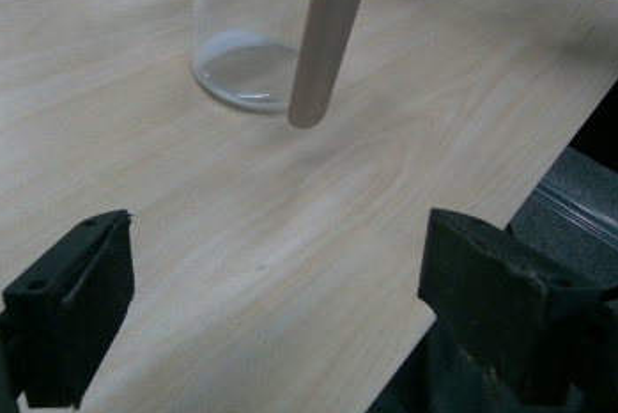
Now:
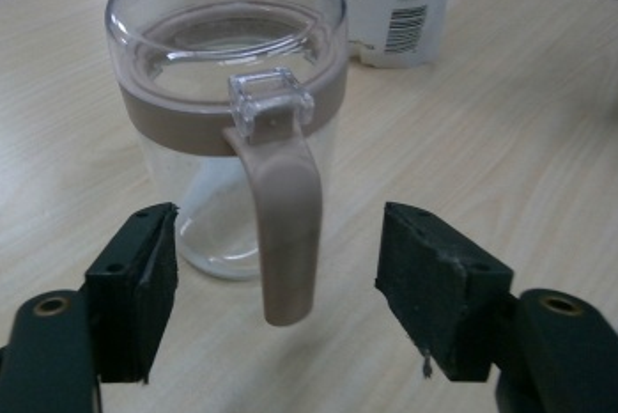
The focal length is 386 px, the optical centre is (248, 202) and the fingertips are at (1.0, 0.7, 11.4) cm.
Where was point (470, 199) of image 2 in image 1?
[447, 85]
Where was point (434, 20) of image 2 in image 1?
out of view
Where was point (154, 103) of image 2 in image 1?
out of view
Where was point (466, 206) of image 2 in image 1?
[443, 89]
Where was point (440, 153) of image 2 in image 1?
[425, 52]
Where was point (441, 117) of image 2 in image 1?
[429, 28]
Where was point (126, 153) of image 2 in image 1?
[150, 10]
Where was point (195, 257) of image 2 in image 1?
[217, 89]
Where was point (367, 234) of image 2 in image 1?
[362, 97]
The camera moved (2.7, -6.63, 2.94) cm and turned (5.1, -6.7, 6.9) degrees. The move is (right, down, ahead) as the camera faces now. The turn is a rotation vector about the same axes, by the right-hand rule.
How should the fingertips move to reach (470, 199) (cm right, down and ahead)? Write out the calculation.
In image 1: (447, 85)
Lens distortion: small
With the camera's turn undone = (447, 85) rotated by (-5.1, 6.7, -6.9) degrees = (487, 88)
Disparity in y = 88 - 199 = -111 px
Pixels from centre = 88 - 202 = -114 px
Depth = (focal length × move down - pixels from centre × move ahead) / disparity = (386 × (-6.63) - (-114) × 2.94) / (-111) = (-2559.18 - (-335.16)) / (-111) = -2224.02 / (-111) = 20.0 cm
Right of the camera = (x - centre x) × depth / focal length = (470 - 248) × 20.0 / 386 = 11.5 cm
Down from the camera = (y - centre y) × depth / focal length = (199 - 202) × 20.0 / 386 = -0.2 cm
Offset = (right, down, depth) - fingertips = (11.5, -0.2, 20.0) - (1.0, 0.7, 11.4) = (10.5, -0.9, 8.6) cm
Between the fingers? no
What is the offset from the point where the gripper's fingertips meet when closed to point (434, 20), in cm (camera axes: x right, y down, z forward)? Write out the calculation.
In image 1: out of view, so can't triangulate
Depth ≈ 26.3 cm
Right of the camera ≈ 12.9 cm
Down from the camera ≈ -12.5 cm
Offset = (right, down, depth) - fingertips = (12.9, -12.5, 26.3) - (1.0, 0.7, 11.4) = (11.9, -13.2, 14.9) cm
Between the fingers? no
